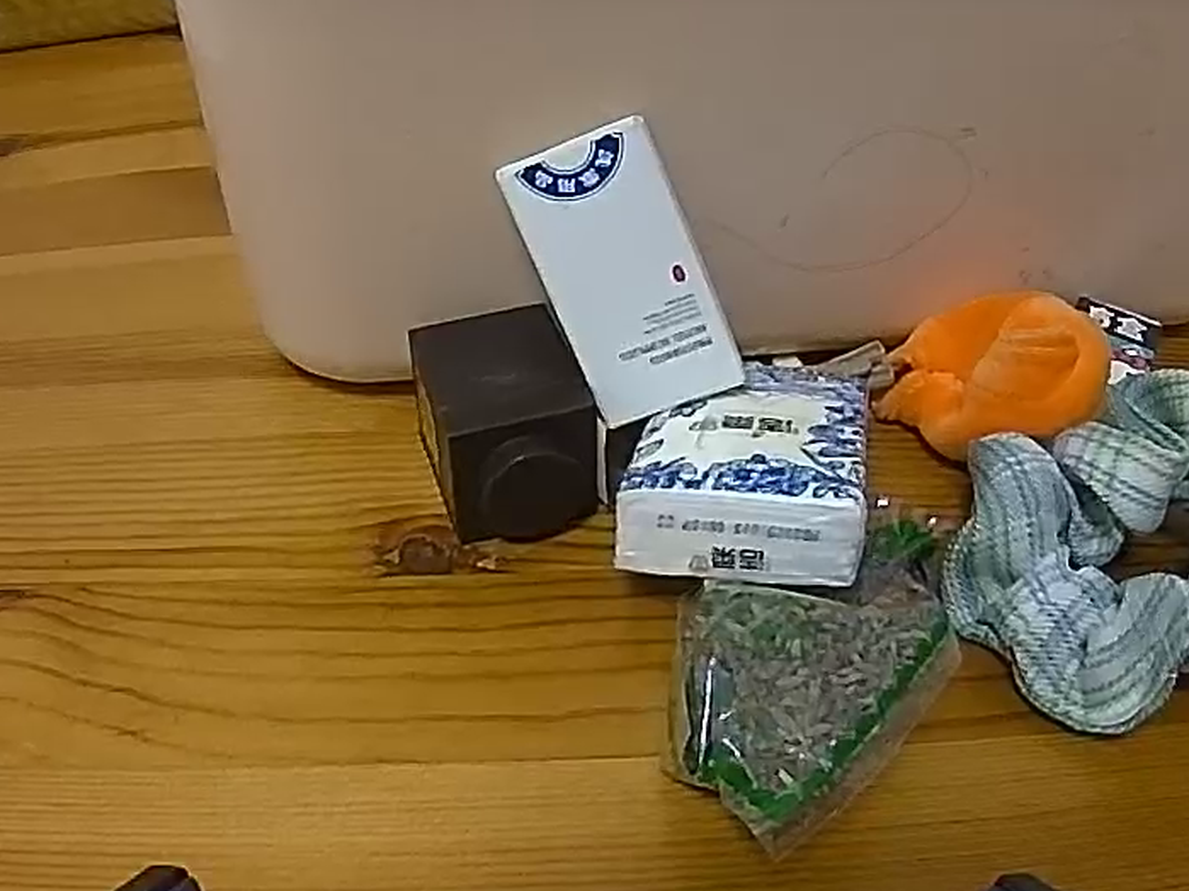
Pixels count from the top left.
The dark cube located at x=500, y=420: which way does the beige plastic bin located at x=764, y=51 have to move to get there, right or left?
left
Vertically in the frame, which direction is the beige plastic bin located at x=764, y=51 from the white box located at x=620, y=262: down or up?
up
Horizontal direction for moving the dark cube located at x=500, y=420 to the blue-white tissue pack? (left/right)
right
In the picture, does the path from the blue-white tissue pack to the beige plastic bin located at x=764, y=51 go down or up?
up
Is the beige plastic bin located at x=764, y=51 down or up from the dark cube located at x=500, y=420 as it appears in the image?
up
